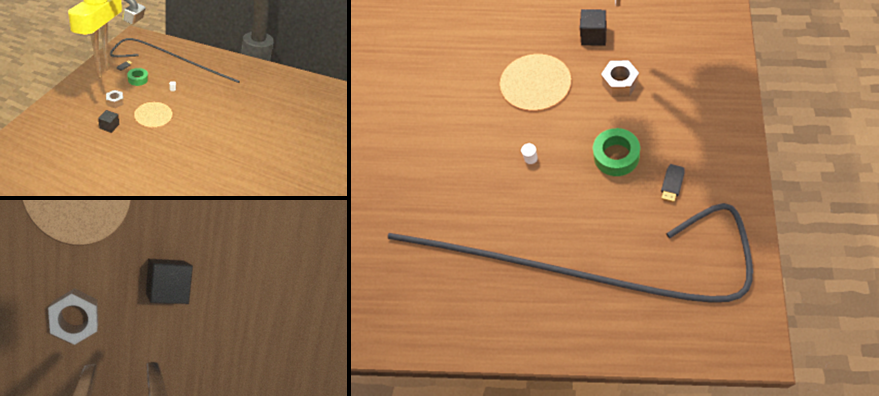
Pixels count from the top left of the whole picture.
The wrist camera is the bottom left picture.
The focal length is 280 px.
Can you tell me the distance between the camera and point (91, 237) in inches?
9.11

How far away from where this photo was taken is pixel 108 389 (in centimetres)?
27.6

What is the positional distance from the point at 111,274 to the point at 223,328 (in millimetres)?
121

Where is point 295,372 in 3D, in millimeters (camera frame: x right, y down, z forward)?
(126, 78, 316)

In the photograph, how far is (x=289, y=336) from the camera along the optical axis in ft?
0.994

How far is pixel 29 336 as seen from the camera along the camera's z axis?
0.805ft

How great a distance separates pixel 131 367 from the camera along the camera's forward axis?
275 mm

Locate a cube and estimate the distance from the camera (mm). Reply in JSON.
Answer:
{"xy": [168, 281], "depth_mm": 227}

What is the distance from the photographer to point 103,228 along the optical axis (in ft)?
0.760

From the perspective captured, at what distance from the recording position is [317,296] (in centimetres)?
29.8

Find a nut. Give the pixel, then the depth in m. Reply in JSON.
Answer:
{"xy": [69, 328], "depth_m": 0.240}

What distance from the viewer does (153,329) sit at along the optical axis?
26.9cm

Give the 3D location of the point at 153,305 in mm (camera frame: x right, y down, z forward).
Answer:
(-20, 7, 263)
